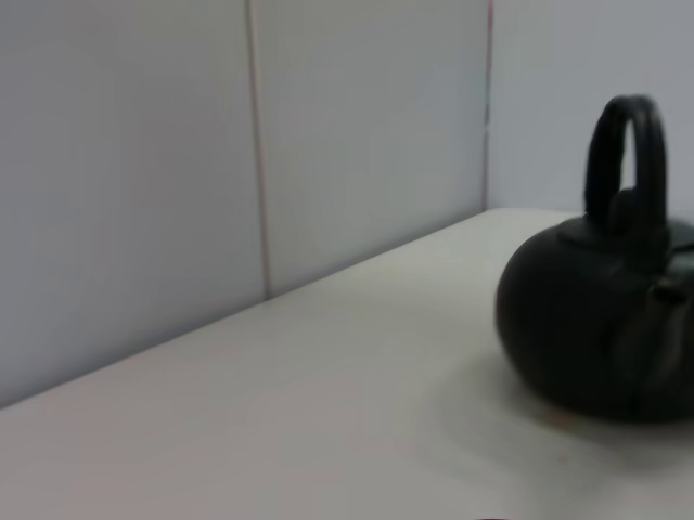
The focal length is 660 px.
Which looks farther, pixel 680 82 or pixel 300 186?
pixel 680 82

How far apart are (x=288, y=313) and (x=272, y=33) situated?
22.4 cm

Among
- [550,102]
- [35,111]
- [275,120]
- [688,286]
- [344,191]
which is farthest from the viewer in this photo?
[550,102]

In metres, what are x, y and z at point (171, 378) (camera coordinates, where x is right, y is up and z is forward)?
(-0.106, -0.074, 0.420)

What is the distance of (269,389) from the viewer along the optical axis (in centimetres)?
39.7

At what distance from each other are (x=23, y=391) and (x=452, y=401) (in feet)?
0.848

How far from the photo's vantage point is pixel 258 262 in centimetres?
54.9

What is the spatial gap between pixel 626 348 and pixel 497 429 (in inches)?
3.17

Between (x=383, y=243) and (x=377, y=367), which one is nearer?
(x=377, y=367)

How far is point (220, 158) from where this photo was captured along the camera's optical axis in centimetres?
50.1

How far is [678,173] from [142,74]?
593mm

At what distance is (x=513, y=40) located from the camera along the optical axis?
0.814 m

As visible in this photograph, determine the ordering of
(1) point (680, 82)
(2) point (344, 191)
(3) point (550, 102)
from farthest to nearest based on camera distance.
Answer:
(3) point (550, 102) → (1) point (680, 82) → (2) point (344, 191)

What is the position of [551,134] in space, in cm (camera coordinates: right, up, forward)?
(25.9, 15.7, 81.4)

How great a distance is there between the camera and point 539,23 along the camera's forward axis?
0.790m

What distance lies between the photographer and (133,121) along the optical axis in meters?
0.439

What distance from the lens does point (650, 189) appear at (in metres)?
0.300

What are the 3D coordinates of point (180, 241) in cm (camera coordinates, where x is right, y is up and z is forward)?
(-11.6, 1.6, 48.2)

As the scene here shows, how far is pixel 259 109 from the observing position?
52.7 cm

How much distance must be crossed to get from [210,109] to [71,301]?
0.170 m

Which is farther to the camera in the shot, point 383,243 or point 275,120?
point 383,243

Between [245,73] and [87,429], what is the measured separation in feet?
0.941

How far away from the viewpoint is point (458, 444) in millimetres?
327
